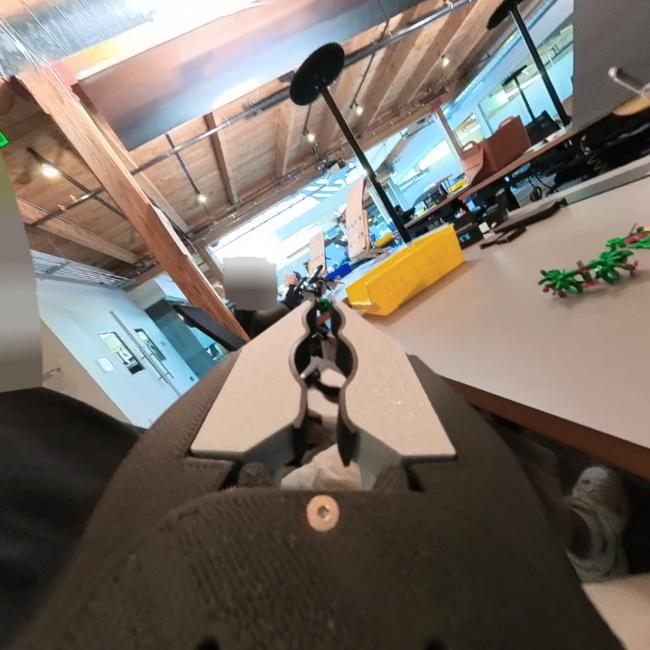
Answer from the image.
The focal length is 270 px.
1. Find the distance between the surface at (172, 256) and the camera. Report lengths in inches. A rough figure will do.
~75 inches
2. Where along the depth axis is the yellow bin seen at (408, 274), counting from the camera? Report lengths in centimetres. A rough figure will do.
~69 centimetres
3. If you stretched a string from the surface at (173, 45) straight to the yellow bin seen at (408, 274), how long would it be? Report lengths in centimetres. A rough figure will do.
~269 centimetres
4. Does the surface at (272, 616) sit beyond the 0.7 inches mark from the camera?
Yep
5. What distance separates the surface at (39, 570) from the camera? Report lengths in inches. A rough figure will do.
~8 inches
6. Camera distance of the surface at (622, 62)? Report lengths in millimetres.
~442 millimetres
